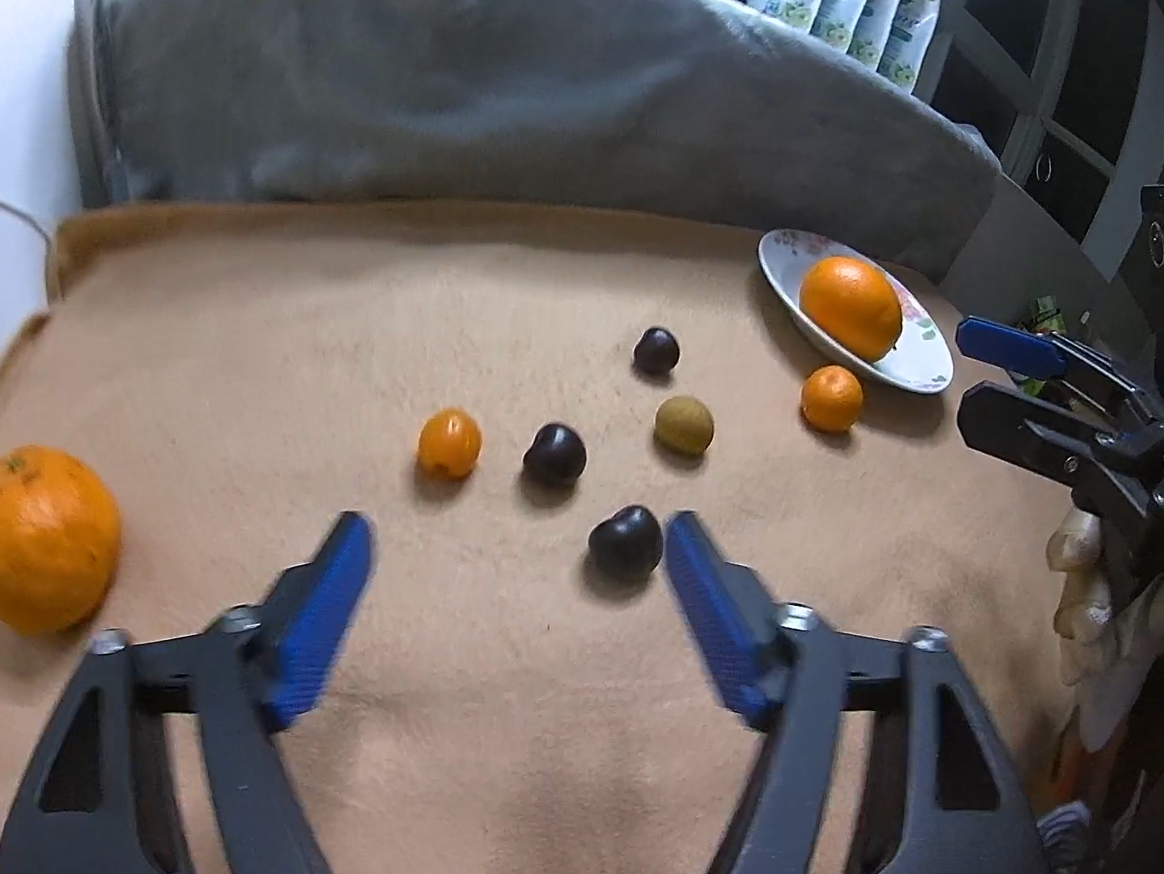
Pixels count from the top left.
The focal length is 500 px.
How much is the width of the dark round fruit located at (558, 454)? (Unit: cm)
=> 2.3 cm
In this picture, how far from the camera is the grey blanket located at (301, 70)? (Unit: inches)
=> 9.1 in
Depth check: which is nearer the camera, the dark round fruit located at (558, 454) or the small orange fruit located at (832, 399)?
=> the dark round fruit
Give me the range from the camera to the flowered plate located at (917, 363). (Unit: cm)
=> 28.5 cm
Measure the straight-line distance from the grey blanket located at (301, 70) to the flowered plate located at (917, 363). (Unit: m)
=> 0.464 m
